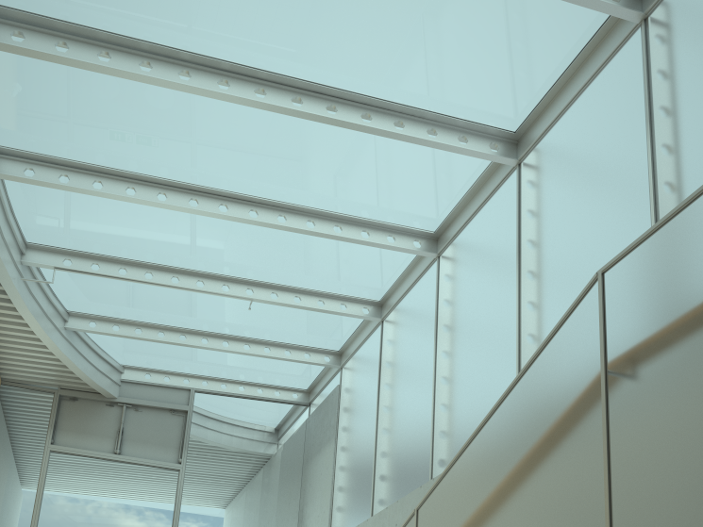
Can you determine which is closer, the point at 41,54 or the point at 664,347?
the point at 664,347

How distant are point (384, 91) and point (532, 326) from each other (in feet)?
7.52

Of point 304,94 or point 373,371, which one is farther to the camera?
point 373,371

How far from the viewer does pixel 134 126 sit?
7624mm

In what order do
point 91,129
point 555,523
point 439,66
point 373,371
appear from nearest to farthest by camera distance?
point 555,523, point 439,66, point 91,129, point 373,371

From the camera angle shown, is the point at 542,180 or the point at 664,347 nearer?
the point at 664,347

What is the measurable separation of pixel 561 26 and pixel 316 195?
9.40 ft

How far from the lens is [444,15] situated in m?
6.54

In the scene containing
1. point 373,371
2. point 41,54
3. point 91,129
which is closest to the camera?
point 41,54

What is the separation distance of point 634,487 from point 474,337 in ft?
17.4

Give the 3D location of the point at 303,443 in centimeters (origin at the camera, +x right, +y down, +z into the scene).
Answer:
(-79, 289, 1292)

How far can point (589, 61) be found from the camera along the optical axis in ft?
22.4

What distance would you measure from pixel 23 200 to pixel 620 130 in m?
5.80

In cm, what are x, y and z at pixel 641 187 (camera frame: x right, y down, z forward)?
(192, -48, 567)

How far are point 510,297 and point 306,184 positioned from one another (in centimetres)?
242

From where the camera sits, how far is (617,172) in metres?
6.01

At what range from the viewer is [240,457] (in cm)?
1245

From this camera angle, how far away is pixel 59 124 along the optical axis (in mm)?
7609

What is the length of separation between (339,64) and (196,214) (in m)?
2.28

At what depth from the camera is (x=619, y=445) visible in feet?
8.06

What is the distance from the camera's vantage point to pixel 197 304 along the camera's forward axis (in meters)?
10.7

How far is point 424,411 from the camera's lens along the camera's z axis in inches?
329

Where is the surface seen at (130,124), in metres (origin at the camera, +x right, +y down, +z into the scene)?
(-1.93, -1.16, 7.60)
